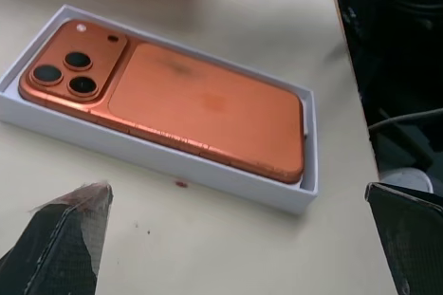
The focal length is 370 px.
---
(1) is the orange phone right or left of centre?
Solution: left
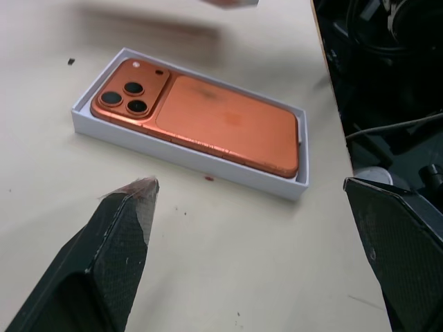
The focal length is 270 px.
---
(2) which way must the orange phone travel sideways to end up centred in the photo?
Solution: right
